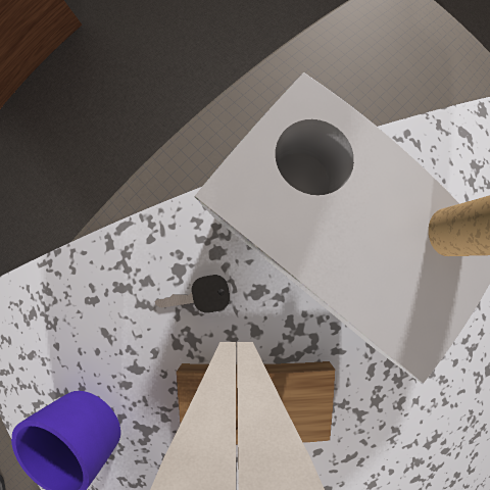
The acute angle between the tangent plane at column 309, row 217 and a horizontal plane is 0 degrees.
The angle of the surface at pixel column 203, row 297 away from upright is 90 degrees.
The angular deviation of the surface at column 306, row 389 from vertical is 90 degrees.
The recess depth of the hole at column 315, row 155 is 1.9 in.
